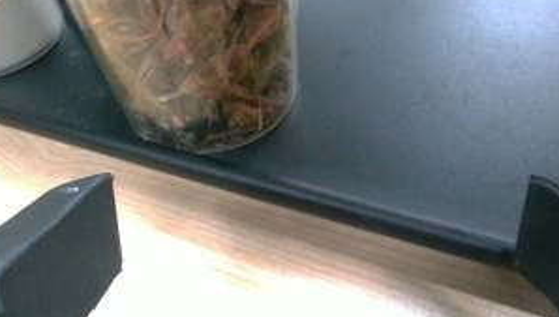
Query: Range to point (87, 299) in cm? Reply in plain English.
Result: Maybe 7.5 centimeters.
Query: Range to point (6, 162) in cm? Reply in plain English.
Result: Maybe 15.3 centimeters.
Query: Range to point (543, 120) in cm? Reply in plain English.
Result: Maybe 13.4 centimeters.
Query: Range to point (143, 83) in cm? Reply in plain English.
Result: Maybe 11.6 centimeters.
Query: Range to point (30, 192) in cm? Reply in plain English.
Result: Maybe 14.3 centimeters.
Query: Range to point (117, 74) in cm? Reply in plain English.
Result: Maybe 11.8 centimeters.
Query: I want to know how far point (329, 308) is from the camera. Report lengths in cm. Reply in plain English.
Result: The camera is 11.2 centimeters from point (329, 308).
